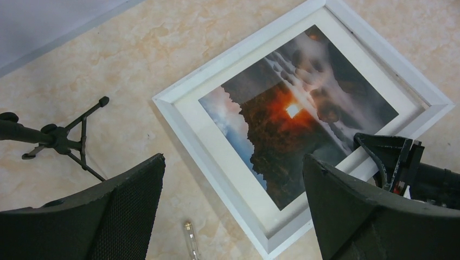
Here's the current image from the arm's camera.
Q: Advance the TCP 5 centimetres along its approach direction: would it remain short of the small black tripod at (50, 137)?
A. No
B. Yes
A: B. Yes
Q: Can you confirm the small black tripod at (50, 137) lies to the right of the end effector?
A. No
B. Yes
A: A. No
